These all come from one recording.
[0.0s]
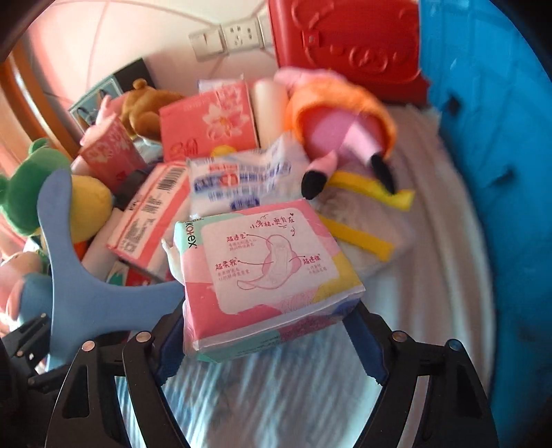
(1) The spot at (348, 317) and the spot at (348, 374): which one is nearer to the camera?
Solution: spot at (348, 317)
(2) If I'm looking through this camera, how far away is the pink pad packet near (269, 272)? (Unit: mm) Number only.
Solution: 84
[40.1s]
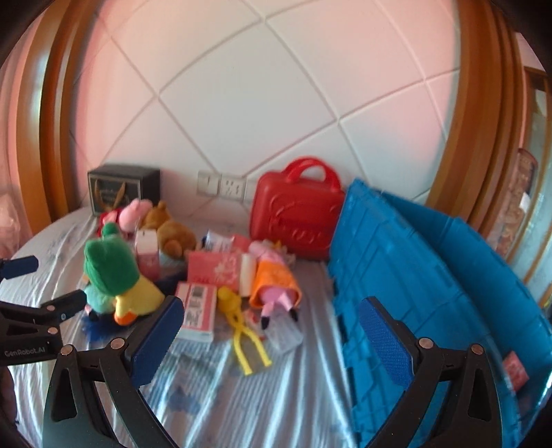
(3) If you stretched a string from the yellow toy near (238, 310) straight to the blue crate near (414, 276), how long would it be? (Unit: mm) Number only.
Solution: 331
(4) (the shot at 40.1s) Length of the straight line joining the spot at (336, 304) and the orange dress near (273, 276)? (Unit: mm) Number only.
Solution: 142
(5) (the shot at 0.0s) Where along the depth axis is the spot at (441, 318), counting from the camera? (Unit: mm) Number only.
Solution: 117
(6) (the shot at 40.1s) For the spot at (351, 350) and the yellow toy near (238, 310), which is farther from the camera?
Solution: yellow toy near (238, 310)
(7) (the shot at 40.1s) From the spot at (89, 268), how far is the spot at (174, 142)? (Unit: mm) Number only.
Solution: 494
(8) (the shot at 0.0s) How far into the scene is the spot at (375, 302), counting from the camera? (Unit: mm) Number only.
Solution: 141
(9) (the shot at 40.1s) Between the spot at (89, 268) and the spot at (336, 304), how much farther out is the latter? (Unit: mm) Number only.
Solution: 163
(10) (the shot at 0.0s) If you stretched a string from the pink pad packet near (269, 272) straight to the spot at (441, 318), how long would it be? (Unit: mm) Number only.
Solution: 146
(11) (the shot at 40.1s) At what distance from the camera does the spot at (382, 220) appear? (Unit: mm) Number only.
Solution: 291
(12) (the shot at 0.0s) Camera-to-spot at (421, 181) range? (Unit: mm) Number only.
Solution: 182
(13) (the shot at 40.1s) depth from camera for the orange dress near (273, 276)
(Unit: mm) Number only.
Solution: 422
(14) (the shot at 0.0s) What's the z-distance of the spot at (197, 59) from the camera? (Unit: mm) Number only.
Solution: 359
